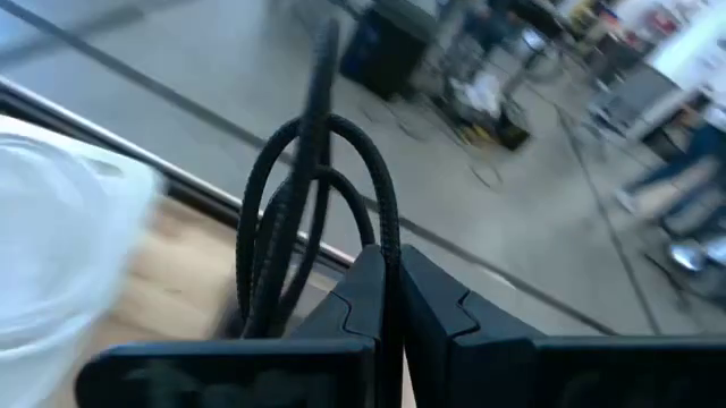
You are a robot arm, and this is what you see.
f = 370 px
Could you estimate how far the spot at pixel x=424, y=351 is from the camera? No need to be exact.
approx. 8 cm

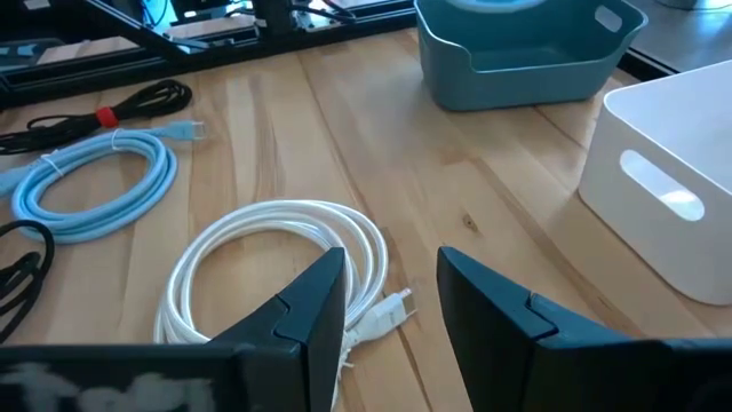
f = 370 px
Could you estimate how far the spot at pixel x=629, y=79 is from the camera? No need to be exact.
approx. 42 cm

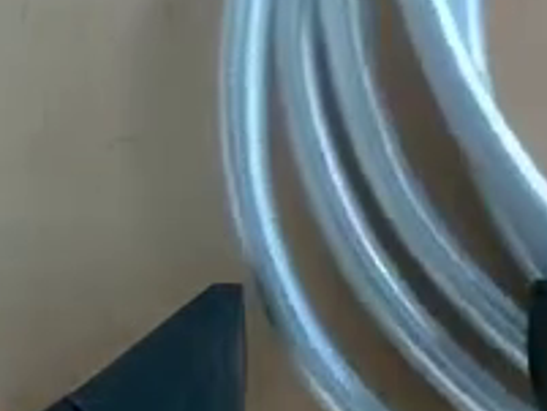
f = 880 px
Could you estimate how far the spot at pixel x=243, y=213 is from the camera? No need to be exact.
approx. 10 cm

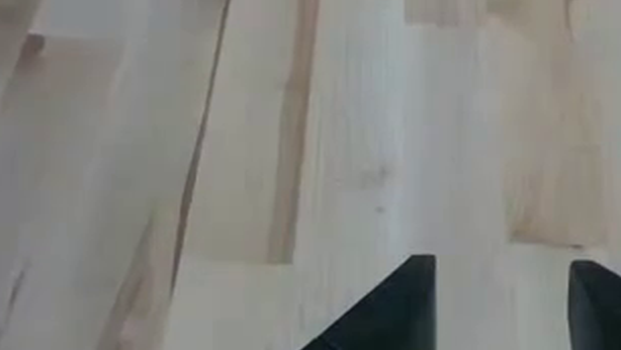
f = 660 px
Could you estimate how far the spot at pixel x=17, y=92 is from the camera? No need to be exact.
approx. 32 cm

